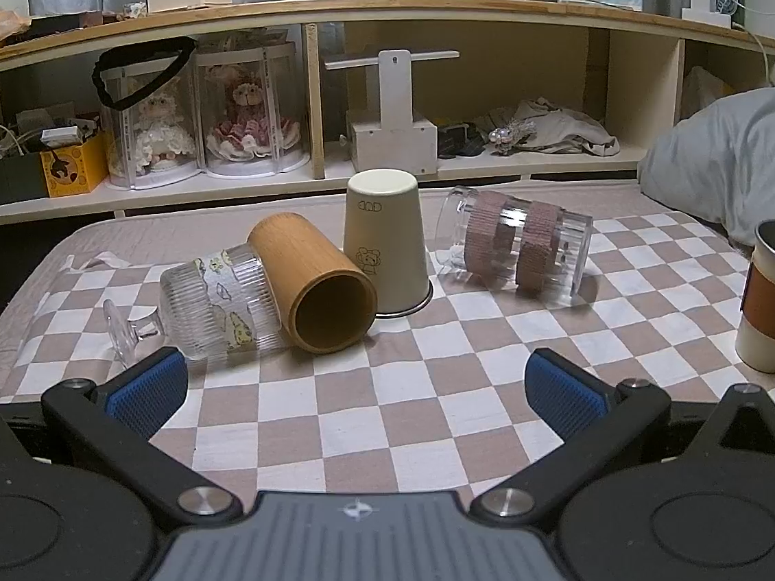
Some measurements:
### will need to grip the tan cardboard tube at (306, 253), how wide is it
62 millimetres

